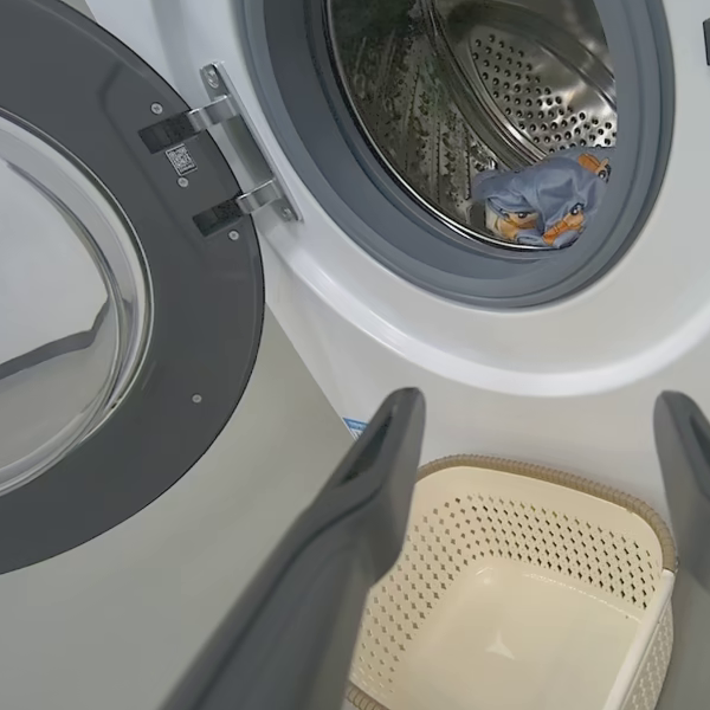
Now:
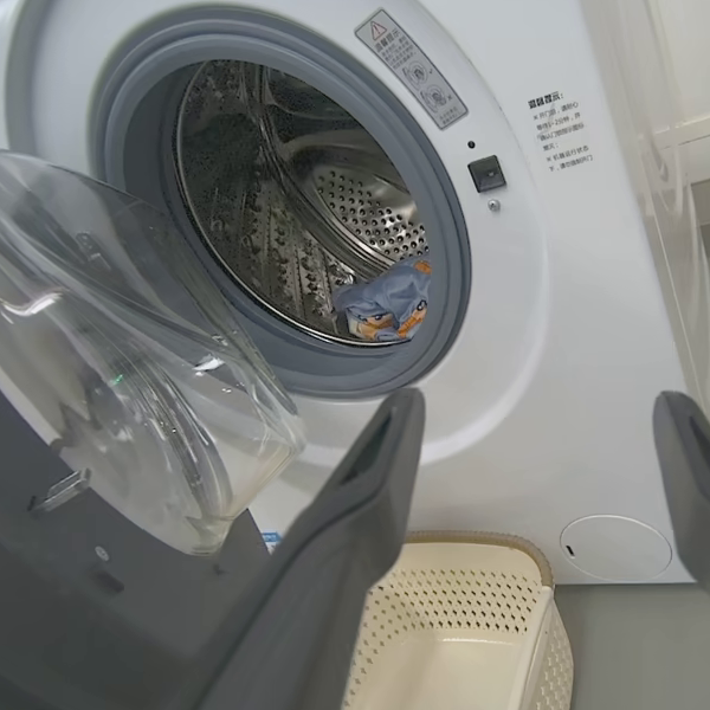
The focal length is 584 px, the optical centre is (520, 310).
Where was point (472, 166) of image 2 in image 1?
[709, 24]
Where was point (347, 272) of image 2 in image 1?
[489, 157]
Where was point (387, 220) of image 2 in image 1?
[544, 102]
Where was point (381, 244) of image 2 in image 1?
[531, 130]
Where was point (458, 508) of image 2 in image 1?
[582, 450]
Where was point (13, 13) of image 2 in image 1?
out of view
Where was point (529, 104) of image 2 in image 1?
out of view
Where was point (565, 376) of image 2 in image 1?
out of view
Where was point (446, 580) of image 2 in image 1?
[551, 517]
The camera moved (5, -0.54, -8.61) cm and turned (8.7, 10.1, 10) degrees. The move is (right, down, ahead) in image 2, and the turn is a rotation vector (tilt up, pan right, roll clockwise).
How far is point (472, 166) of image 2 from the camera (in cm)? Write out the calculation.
Match in image 1: (709, 24)
Lens distortion: small
With the camera's turn undone = (709, 24) rotated by (-8.7, -10.1, -10) degrees = (553, 117)
Shift in x = 553 - 472 = 81 px
Pixels from centre = 553 - 520 = 33 px
Depth = (focal length * move right - pixels from centre * move ahead) / shift = (584 * 5 - 33 * (-8.61)) / 81 = (2920 - (-284.13)) / 81 = 3204.13 / 81 = 39.6 cm
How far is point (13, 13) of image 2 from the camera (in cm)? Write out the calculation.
Match in image 1: out of view, so can't triangulate
Estimated depth ≈ 38.6 cm
